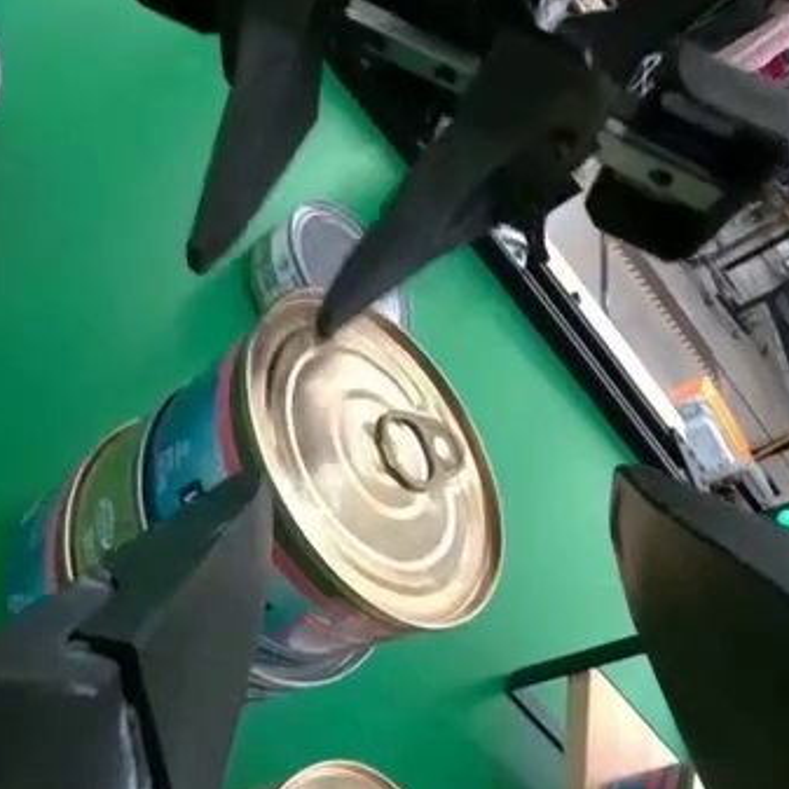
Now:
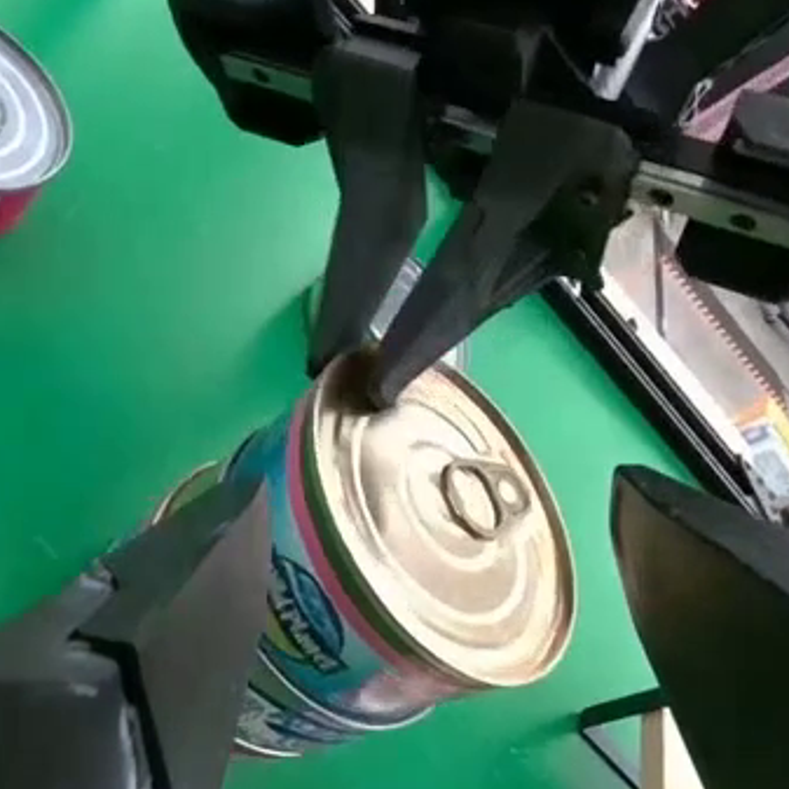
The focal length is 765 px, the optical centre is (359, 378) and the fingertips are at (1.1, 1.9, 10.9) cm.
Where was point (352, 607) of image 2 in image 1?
[282, 553]
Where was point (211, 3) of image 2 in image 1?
out of view
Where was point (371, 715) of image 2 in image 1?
[302, 659]
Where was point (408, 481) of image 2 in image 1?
[342, 430]
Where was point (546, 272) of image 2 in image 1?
[493, 222]
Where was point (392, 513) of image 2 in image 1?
[325, 462]
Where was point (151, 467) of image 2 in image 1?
[75, 425]
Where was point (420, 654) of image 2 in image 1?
[350, 598]
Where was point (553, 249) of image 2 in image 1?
[501, 197]
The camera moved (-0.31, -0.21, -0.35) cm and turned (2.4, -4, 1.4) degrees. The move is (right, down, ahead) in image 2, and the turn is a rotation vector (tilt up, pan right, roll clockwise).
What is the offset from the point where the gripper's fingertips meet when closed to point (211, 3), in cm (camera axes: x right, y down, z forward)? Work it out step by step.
Same point in image 1: out of view, so can't triangulate
Depth ≈ 20.3 cm
Right of the camera = (x − centre x) × depth ÷ focal length = (211 − 359) × 20.3 ÷ 765 = -3.9 cm
Down from the camera = (y − centre y) × depth ÷ focal length = (3 − 378) × 20.3 ÷ 765 = -10.0 cm
From the fingertips = (right, down, depth) − fingertips = (-3.9, -10.0, 20.3) − (1.1, 1.9, 10.9) = (-5.0, -11.9, 9.4) cm
If I closed now, would that point be between the fingertips? no
